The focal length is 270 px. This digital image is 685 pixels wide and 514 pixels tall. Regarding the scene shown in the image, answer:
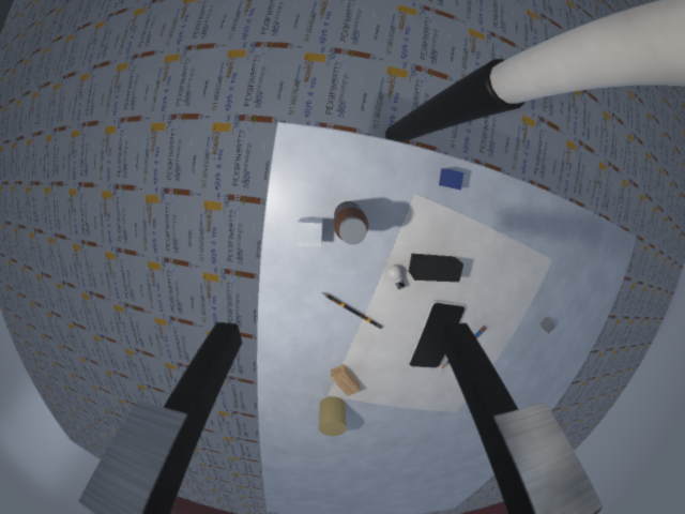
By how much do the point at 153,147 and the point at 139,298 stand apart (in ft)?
3.03

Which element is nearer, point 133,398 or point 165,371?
point 165,371

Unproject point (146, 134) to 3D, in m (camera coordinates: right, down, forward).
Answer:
(-1.037, -0.647, 1.066)

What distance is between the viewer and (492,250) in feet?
1.40

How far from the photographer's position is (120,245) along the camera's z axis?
4.107ft

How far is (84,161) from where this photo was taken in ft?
3.49

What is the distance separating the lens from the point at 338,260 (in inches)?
16.70

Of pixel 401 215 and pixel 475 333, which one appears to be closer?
pixel 401 215

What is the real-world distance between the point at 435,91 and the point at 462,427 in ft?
4.41

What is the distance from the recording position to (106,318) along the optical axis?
55.68 inches

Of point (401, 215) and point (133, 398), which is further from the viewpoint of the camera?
point (133, 398)

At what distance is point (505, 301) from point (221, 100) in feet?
4.45

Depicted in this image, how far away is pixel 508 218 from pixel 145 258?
168.3 cm

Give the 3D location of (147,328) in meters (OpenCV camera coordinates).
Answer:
(-1.299, 0.473, 1.436)

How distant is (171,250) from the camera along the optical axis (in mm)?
1275

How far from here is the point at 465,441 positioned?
621mm

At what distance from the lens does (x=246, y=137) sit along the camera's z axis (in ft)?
3.67

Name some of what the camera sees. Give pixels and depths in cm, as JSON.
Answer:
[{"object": "bulb", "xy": [396, 276], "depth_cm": 41.0}, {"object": "pencil", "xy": [352, 311], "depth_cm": 44.5}, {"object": "phone", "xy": [432, 332], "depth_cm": 46.4}, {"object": "block", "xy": [309, 232], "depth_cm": 37.4}, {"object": "bottle", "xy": [351, 225], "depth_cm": 29.9}]
